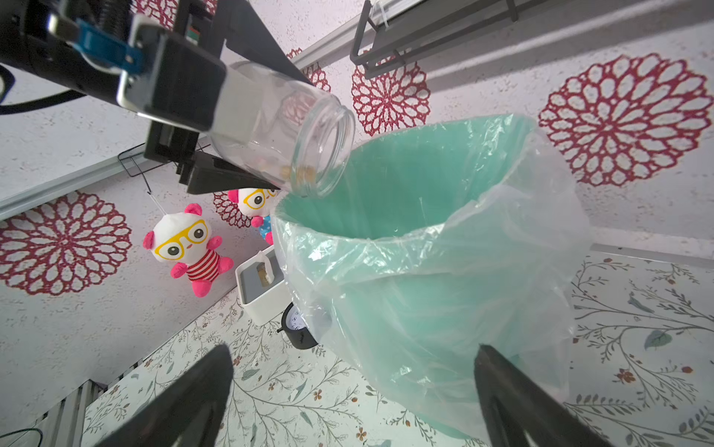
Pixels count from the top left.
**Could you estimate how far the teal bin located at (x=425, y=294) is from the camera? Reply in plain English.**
Around 14.0 centimeters.

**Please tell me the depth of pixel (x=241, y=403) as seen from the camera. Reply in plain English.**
Pixel (x=241, y=403) sits about 39.2 centimeters away.

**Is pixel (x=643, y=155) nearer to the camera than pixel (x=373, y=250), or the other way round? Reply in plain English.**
Pixel (x=373, y=250), by the look of it.

